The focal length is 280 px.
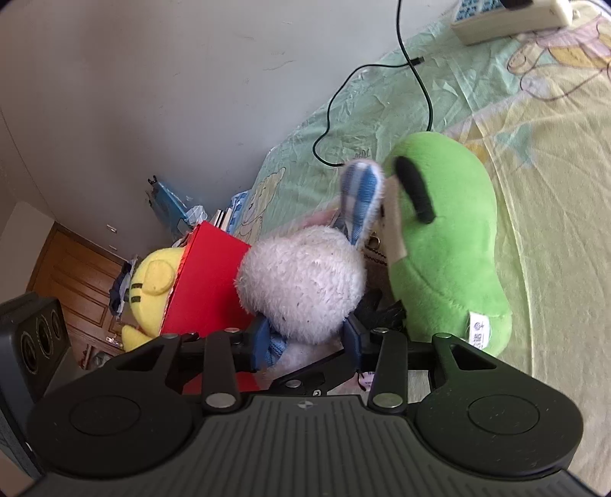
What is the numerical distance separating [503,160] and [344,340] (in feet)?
0.558

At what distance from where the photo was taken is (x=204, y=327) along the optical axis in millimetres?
229

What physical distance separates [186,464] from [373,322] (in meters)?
0.100

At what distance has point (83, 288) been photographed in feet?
6.722

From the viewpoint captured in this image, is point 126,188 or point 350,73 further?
point 126,188

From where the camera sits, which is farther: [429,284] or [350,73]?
[350,73]

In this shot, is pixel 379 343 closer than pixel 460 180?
Yes

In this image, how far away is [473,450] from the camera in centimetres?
3.7

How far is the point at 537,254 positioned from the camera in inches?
4.90

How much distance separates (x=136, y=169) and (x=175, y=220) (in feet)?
0.879

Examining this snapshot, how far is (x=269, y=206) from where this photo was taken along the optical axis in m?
0.526

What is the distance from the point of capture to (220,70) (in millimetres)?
523

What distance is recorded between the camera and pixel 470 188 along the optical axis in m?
0.117

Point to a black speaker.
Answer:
(31, 337)

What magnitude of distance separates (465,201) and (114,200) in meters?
1.562

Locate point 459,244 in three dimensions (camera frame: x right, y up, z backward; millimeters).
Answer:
(67, 2, -113)

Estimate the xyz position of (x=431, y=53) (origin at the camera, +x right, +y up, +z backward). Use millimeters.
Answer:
(172, 271, -300)

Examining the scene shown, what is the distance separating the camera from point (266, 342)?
12.3 centimetres
